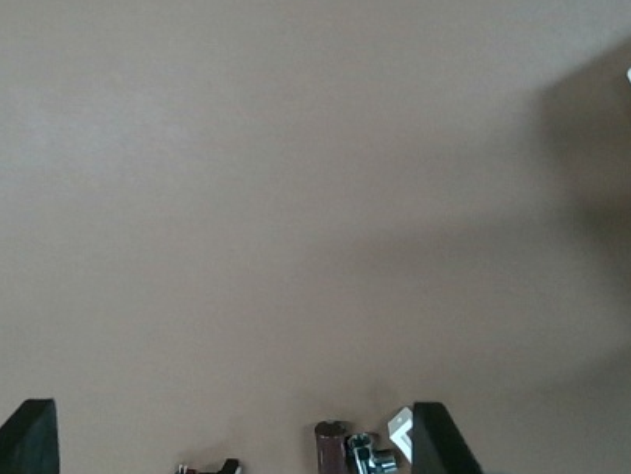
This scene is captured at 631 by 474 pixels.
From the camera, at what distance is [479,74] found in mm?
525

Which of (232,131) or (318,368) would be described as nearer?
(232,131)

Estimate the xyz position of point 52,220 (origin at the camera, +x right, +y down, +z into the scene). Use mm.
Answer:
(-241, -15, 535)

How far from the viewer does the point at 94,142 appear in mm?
525

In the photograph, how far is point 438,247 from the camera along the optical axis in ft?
1.802

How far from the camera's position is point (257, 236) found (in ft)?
1.782

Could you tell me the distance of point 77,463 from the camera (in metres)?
0.574

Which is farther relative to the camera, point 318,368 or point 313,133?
point 318,368

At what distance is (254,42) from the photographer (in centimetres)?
51.5

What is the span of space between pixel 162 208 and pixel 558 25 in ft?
1.242

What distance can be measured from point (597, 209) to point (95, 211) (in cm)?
44.7

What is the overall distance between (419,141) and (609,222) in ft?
0.602

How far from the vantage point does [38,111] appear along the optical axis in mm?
519

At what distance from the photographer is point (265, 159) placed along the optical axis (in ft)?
1.746

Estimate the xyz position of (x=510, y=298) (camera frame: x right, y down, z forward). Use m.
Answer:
(0.174, 0.055, 0.559)

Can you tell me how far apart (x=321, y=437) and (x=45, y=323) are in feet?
0.903

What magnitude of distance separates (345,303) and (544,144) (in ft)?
0.735

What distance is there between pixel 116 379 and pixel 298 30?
14.18 inches

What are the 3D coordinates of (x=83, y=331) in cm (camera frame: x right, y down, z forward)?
(-21.7, 8.8, 55.3)

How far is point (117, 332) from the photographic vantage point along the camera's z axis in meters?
0.554

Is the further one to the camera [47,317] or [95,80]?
[47,317]
